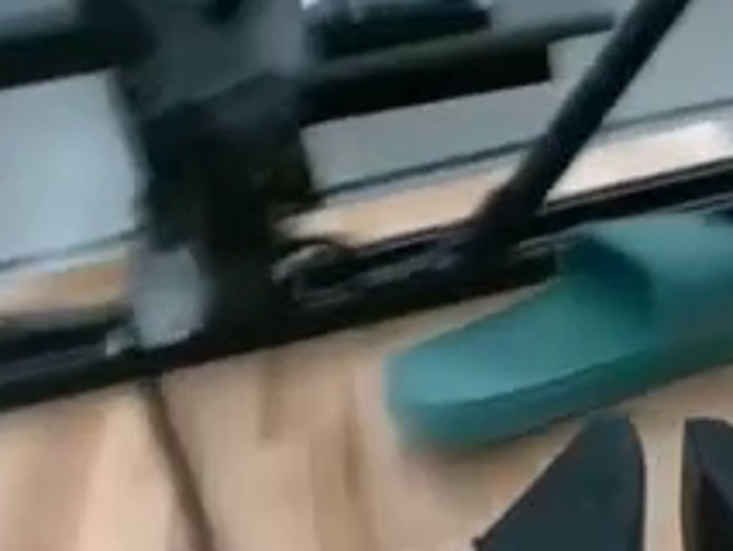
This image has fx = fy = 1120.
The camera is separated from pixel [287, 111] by 25 in.
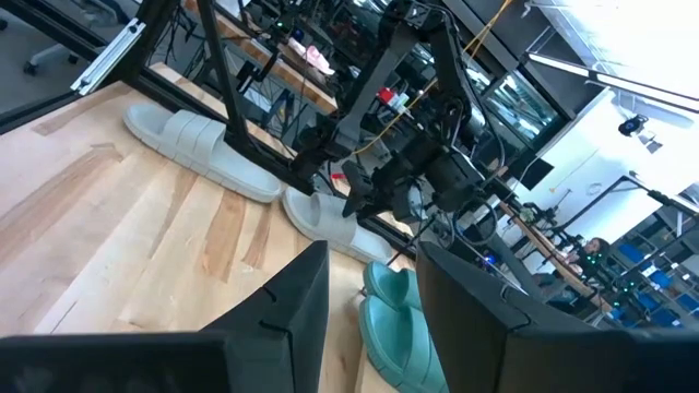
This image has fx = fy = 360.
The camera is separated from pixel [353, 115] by 27 in.
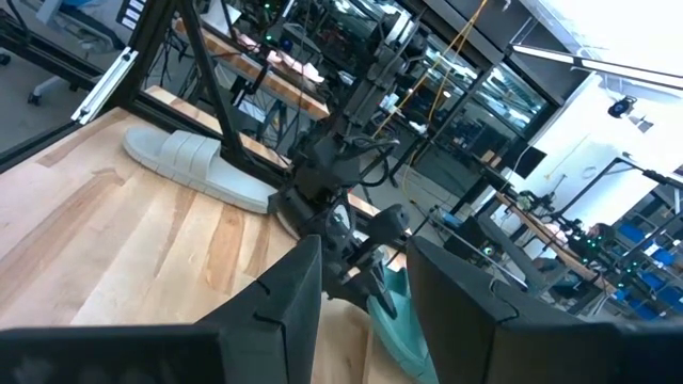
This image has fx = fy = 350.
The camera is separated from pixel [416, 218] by 168 in.
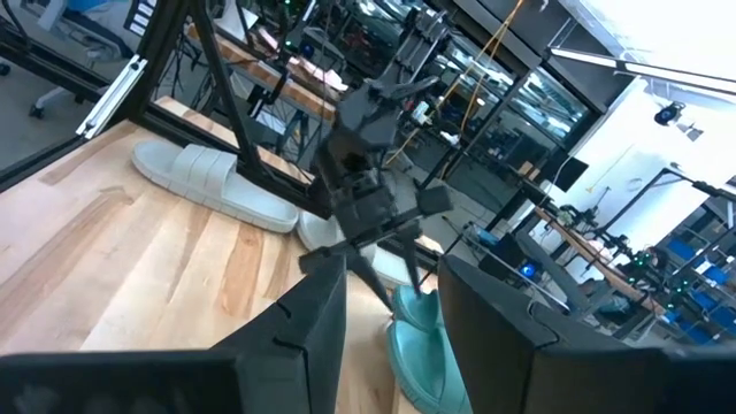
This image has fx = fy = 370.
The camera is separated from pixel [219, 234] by 21 in.
